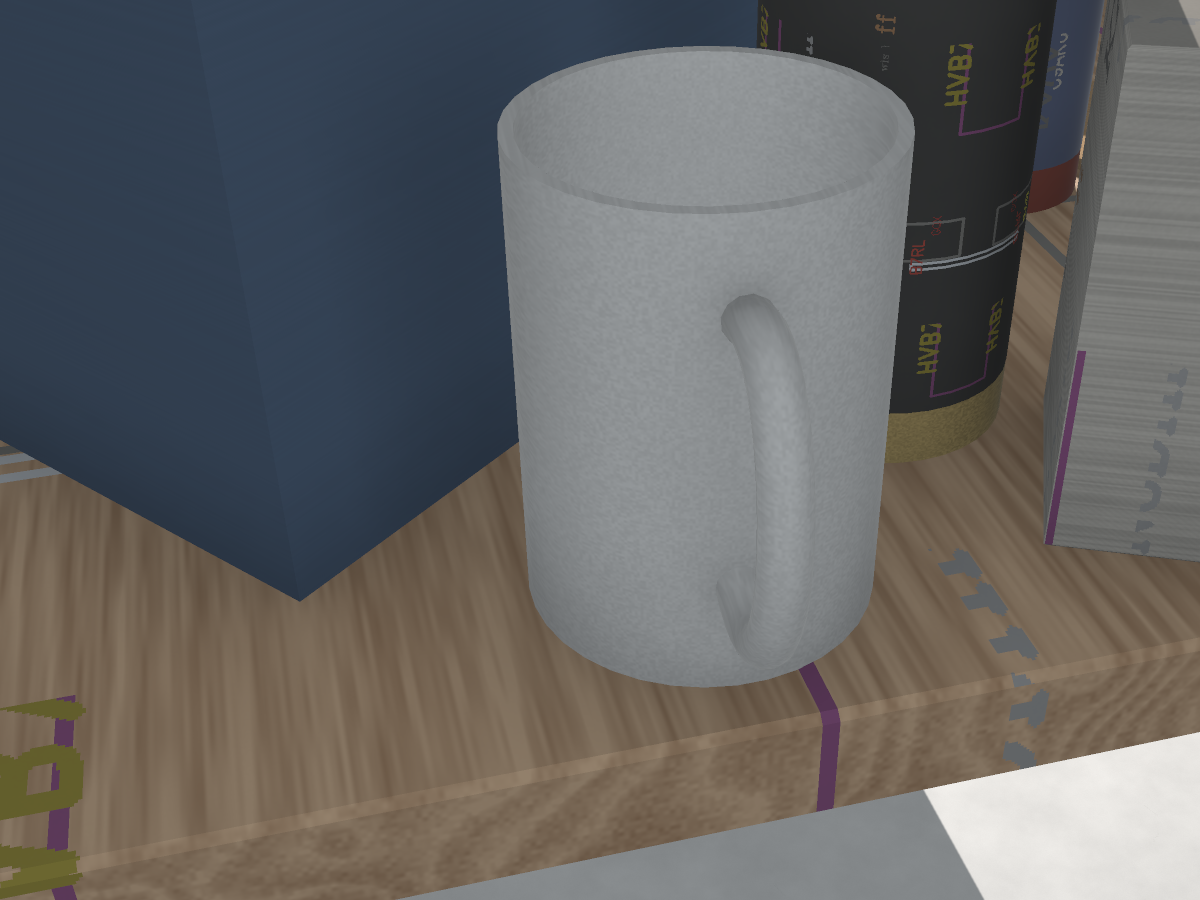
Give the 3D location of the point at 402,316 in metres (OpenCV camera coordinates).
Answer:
(-0.045, -0.030, 0.353)

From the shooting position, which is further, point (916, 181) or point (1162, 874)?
point (1162, 874)

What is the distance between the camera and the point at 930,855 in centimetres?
130.5

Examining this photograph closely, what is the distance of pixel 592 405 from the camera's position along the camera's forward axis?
0.298 meters

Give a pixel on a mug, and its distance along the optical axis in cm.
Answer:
[668, 363], 28.5 cm

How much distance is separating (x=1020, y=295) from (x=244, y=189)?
25.1 centimetres

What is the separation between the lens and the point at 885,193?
282 millimetres

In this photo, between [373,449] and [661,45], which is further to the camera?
[661,45]

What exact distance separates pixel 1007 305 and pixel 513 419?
127 millimetres

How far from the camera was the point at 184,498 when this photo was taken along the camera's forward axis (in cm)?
36.8

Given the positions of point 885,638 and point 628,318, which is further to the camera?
point 885,638

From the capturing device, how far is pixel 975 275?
36.9 cm

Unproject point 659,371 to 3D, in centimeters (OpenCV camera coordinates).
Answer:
(1.1, -1.4, 28.7)

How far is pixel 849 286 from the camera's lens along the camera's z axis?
285 mm

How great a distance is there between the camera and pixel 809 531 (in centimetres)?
26.4

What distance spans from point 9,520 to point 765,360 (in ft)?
0.710

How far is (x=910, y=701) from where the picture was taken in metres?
0.327

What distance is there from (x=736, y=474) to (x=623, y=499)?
0.023 meters
